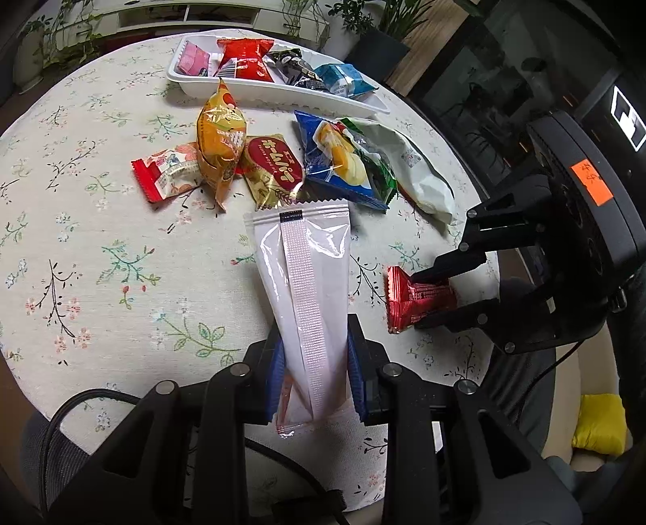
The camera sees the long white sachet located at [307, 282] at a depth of 10 cm.
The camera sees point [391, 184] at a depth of 19 cm.
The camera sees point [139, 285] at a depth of 11 cm.
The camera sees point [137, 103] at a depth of 17 cm.
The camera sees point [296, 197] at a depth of 16 cm.
